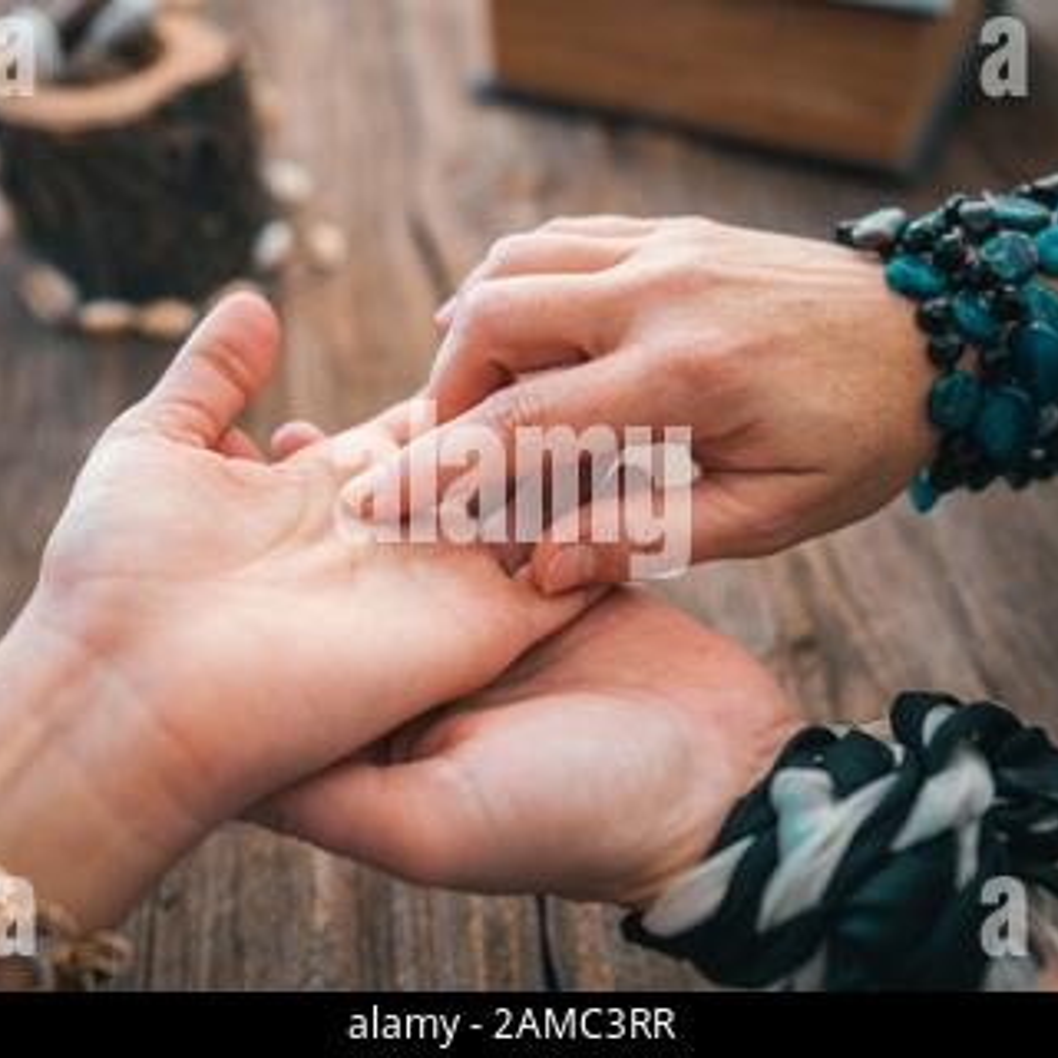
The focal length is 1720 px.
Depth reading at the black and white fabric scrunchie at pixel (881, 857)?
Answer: 336 millimeters
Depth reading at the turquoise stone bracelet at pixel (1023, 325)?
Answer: 383 millimeters
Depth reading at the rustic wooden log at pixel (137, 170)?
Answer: 579 millimeters
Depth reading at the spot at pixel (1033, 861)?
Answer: 351 millimeters
